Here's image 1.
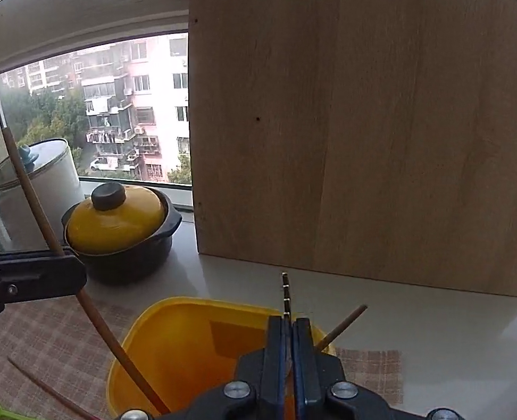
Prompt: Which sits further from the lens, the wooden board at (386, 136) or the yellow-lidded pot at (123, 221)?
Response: The yellow-lidded pot.

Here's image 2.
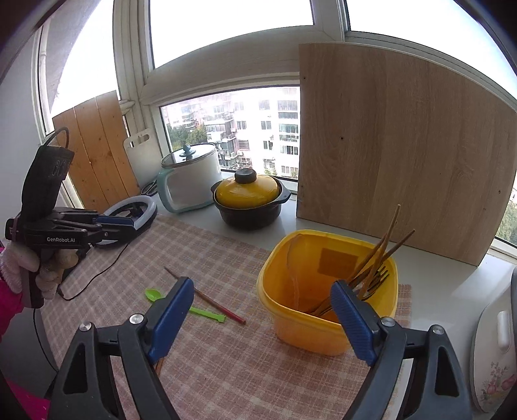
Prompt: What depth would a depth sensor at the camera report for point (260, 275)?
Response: 7.9 in.

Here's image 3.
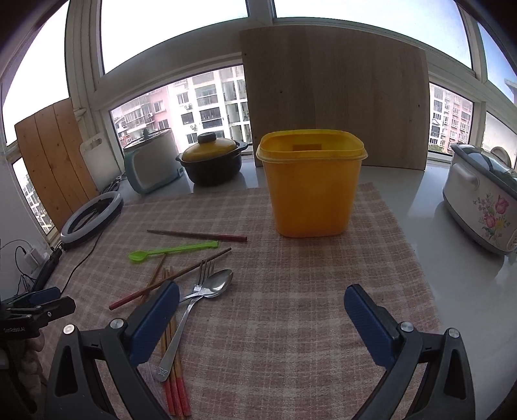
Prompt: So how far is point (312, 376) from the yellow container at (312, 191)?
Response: 8.5 in.

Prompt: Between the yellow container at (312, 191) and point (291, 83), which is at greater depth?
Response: Point (291, 83).

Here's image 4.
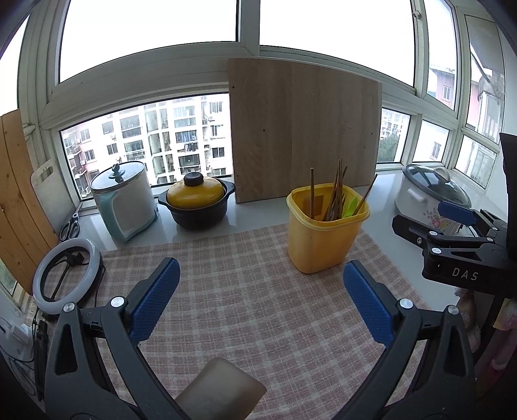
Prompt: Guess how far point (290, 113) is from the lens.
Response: 20.2 in.

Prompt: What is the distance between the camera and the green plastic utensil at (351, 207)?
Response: 13.9 in.

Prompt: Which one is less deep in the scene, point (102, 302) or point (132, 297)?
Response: Point (132, 297).

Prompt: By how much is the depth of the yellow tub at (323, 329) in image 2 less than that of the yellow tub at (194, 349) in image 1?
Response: 4.5 in.

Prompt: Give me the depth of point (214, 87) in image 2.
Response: 18.1 in.

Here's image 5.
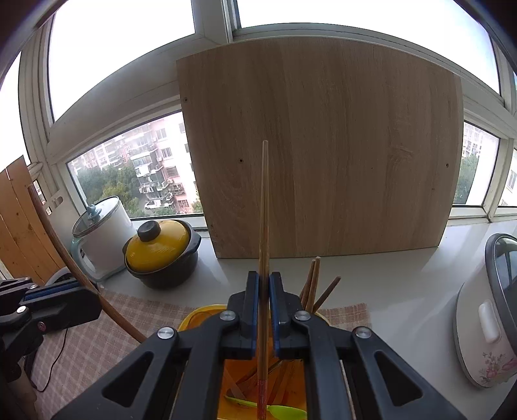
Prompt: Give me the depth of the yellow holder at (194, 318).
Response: 6.9 in.

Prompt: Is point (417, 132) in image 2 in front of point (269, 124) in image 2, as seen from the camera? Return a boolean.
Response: True

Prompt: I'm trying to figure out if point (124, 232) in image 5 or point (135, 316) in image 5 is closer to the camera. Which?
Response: Point (135, 316) in image 5.

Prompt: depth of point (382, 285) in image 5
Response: 12.4 in.

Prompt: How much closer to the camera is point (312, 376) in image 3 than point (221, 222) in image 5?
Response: 9.1 in.

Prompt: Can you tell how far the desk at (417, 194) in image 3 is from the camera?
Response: 14.4 in.

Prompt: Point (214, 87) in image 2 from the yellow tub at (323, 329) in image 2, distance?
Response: 23.8 in.

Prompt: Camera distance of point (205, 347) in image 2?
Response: 10.3 in.

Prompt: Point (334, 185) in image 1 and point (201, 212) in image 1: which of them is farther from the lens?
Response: Point (201, 212) in image 1.

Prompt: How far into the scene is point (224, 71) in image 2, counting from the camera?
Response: 15.6 in.

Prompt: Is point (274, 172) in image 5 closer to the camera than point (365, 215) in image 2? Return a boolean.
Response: True

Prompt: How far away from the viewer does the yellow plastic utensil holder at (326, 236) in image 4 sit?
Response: 12.1 in.

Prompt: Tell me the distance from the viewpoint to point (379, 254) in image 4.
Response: 16.0 in.

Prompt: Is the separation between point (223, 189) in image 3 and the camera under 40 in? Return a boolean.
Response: True

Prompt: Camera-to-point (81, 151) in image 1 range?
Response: 24.7 in.

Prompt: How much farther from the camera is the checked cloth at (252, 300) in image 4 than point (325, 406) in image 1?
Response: 9.9 in.

